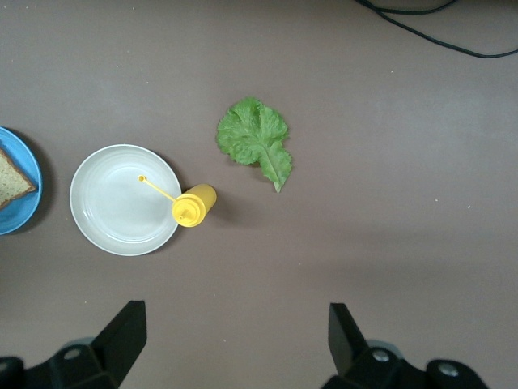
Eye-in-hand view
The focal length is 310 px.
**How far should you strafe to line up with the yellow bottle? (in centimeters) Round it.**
left by 8 cm

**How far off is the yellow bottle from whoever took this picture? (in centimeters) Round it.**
42 cm

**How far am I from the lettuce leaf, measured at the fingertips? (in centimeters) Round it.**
42 cm

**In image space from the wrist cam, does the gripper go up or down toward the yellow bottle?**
up

